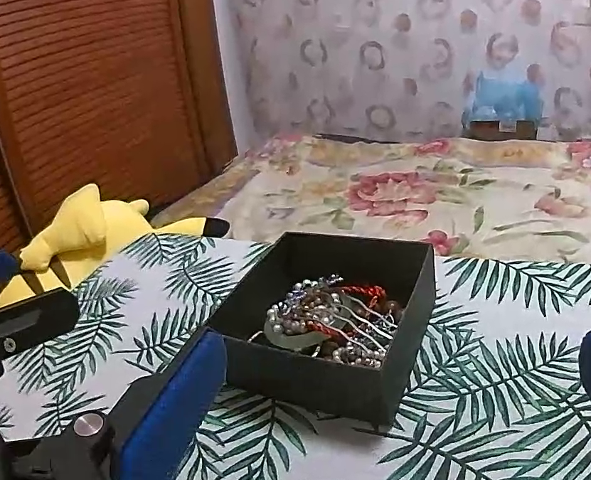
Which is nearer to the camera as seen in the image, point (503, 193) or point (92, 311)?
point (92, 311)

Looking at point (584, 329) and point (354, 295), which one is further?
point (354, 295)

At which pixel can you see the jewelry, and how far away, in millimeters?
[333,318], 317 millimeters

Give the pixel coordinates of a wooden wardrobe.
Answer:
(14,16)

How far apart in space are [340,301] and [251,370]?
0.305 ft

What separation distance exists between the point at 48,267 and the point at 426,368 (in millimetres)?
704

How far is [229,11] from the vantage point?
86.79 inches

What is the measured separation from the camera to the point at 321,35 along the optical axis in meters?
2.06

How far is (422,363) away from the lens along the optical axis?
0.950 feet

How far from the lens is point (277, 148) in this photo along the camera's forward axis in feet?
5.03

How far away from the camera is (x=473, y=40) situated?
1.77 m

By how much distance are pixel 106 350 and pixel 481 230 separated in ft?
2.70

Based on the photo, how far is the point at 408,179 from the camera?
123.8cm

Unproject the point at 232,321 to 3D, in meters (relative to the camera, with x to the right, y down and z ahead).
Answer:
(-0.047, 0.059, 0.316)

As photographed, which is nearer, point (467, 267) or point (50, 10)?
point (467, 267)

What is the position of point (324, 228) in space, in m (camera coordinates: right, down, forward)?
(0.071, -0.028, 1.071)

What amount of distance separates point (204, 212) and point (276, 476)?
0.97 metres

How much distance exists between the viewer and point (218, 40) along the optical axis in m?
2.32

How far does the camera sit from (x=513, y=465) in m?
0.20
